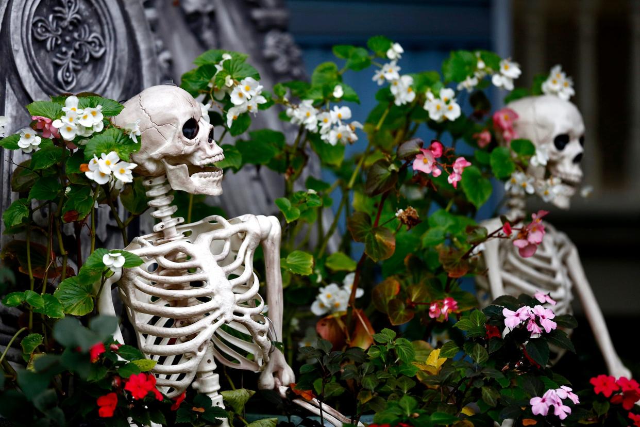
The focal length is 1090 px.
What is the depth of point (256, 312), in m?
1.005
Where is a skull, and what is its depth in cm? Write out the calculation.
Location: (554, 138)
Edges: (537, 96), (568, 206)
Apparent size = sqrt((568 - 537)^2 + (206 - 96)^2) = 114 px
Physical size: about 13.1 cm
Depth = focal length * physical size / apparent size = 1090 * 13.1 / 114 = 125.3 cm
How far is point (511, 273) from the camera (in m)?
1.229
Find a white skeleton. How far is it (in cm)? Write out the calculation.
Location: (556, 245)
Edges: (539, 97), (560, 355)
Apparent size = sqrt((560 - 539)^2 + (355 - 97)^2) = 259 px
Physical size: about 29.4 cm
Depth = focal length * physical size / apparent size = 1090 * 29.4 / 259 = 123.7 cm
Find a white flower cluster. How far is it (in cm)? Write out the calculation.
Location: (325, 121)
Edges: (287, 108), (357, 135)
Apparent size = sqrt((357 - 287)^2 + (135 - 108)^2) = 75 px
Physical size: about 8.0 cm
Depth = focal length * physical size / apparent size = 1090 * 8.0 / 75 = 116.3 cm
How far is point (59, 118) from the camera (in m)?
0.968
